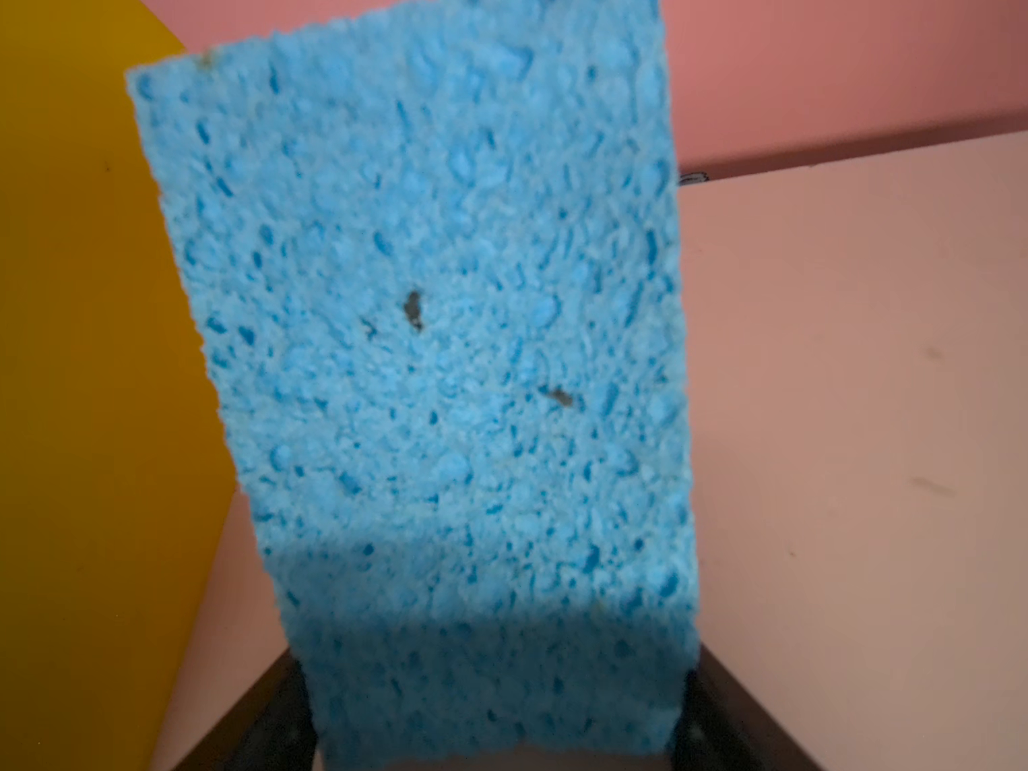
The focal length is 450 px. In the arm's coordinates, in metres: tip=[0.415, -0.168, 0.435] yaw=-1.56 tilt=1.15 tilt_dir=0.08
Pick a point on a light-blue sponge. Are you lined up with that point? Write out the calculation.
Light-blue sponge: pixel (414, 170)
Spot straight below the gripper: (484, 653)
Error right in the picture ≈ 0.001 m
Error up in the picture ≈ 0.042 m
Picture right, in the arm's axes = (cos(yaw), sin(yaw)) = (cos(-1.56), sin(-1.56)) = (0.011, -1.000)
Picture up, in the arm's axes = (-sin(yaw), cos(yaw)) = (1.000, 0.011)
Move = error right × picture right + error up × picture up = 0.001 × (0.011, -1.000) + 0.042 × (1.000, 0.011) = (0.042, -0.001) m
Target = tip + move = (0.415, -0.168) + (0.042, -0.001) = (0.457, -0.169) m
Length of the move = √(0.042² + (-0.001)²) = 0.042 m
Lined up (within 0.02 m)? 0.042 ≥ 0.02, so no
